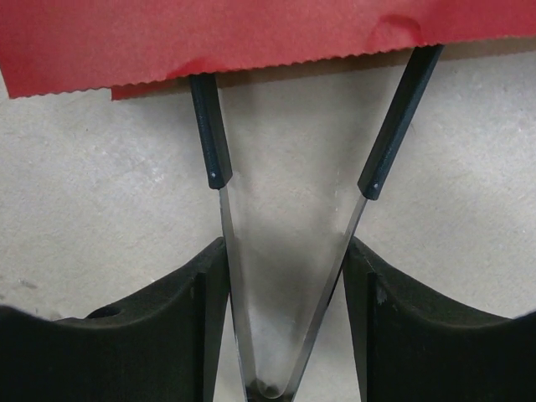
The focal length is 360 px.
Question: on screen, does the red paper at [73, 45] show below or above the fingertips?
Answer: above

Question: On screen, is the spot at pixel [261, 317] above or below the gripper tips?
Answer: below

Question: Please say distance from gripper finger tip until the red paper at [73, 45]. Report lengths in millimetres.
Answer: 98

